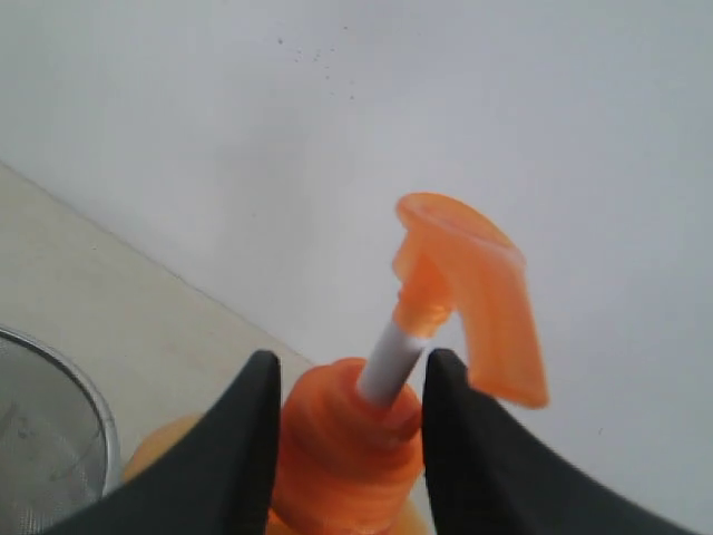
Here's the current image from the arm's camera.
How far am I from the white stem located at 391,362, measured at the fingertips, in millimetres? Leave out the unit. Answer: 11
